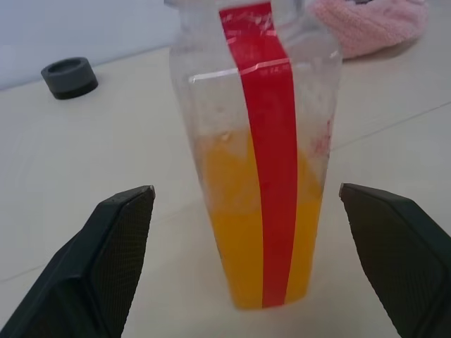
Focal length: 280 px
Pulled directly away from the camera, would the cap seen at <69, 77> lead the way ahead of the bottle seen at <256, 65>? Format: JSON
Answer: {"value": "yes"}
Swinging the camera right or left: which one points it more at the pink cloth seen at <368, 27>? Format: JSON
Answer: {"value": "right"}
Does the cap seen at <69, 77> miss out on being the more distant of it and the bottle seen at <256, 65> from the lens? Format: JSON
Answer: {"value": "no"}
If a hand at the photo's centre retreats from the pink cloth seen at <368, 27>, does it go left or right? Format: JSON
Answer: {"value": "left"}
